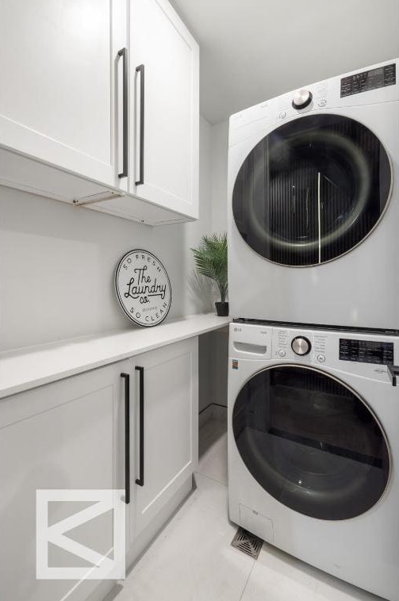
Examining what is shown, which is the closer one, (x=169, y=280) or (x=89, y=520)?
(x=89, y=520)

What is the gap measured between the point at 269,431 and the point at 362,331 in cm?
54

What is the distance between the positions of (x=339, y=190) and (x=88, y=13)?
3.22 ft

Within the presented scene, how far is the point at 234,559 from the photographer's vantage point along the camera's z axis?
109 cm

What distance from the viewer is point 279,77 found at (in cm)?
162

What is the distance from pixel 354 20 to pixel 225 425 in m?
2.50

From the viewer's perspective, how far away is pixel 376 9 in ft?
3.92

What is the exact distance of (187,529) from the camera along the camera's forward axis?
123 cm

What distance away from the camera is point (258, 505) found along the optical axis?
44.3 inches

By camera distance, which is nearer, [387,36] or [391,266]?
[391,266]

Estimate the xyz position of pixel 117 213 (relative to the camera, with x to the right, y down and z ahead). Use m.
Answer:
(-0.39, -0.41, 1.27)

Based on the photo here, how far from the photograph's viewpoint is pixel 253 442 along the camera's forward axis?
1.13m

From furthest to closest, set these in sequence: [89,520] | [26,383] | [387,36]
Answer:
[387,36] → [89,520] → [26,383]

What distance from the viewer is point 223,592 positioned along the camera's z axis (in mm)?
976

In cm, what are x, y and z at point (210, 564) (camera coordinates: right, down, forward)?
(4, 106, 107)

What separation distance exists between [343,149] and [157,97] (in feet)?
2.53

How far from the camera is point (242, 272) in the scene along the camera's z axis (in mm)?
1162

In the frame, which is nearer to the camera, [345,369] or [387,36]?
[345,369]

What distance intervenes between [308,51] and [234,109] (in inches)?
23.6

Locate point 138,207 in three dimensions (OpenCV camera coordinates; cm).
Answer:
(-27, -41, 118)

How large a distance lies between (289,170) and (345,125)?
215mm

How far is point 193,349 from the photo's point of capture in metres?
1.32

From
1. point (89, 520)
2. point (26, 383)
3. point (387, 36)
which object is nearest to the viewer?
point (26, 383)
